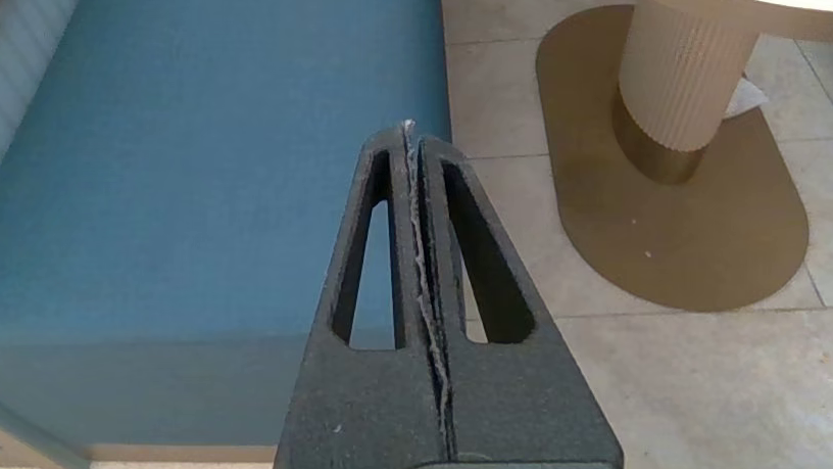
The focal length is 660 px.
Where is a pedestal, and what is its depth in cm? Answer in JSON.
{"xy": [683, 215], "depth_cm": 106.0}
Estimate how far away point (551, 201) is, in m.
1.11
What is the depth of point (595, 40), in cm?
132.5
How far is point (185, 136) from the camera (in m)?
0.74
